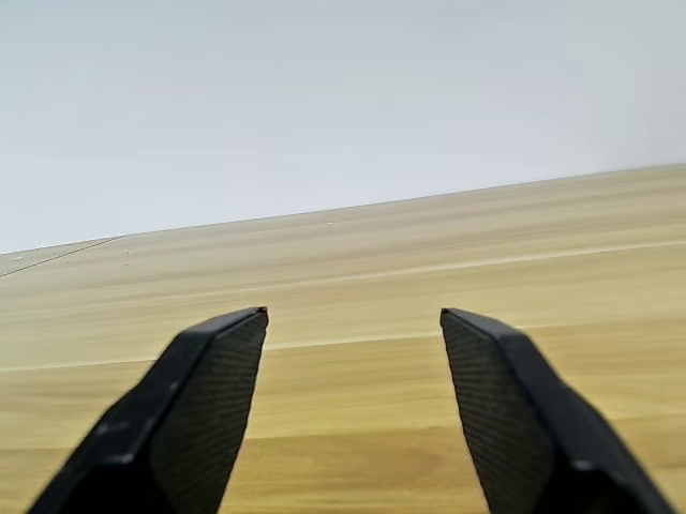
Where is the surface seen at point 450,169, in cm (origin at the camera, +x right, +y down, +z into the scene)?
(17.7, -18.6, 56.2)

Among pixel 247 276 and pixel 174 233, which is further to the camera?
pixel 174 233

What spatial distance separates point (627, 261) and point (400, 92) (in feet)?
1.29

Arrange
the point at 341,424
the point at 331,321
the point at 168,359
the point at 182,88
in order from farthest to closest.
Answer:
1. the point at 182,88
2. the point at 331,321
3. the point at 341,424
4. the point at 168,359

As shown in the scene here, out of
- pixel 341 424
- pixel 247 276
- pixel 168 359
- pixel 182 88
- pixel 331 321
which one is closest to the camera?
pixel 168 359

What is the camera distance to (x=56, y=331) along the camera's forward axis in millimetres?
315

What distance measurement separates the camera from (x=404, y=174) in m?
0.56

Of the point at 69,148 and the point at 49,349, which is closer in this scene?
the point at 49,349

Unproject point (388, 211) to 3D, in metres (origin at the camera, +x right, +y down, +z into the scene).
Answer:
(0.071, -0.116, 0.571)

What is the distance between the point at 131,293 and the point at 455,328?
1.308 feet

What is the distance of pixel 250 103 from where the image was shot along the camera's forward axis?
0.51m

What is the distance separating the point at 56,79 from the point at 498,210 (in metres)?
0.72

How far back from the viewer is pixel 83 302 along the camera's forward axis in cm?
37.2

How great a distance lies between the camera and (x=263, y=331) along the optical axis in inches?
3.90

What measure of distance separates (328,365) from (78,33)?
2.143 feet

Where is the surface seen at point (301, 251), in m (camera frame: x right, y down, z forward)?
(-0.062, -0.035, 0.432)

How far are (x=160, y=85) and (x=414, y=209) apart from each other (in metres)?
0.45

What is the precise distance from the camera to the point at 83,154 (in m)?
0.56

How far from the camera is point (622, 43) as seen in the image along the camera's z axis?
0.49 meters

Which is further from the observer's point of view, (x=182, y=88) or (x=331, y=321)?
(x=182, y=88)

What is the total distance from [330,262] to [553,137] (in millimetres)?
456

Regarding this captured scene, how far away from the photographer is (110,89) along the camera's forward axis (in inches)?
20.28

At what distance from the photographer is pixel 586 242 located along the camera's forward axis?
0.33 metres
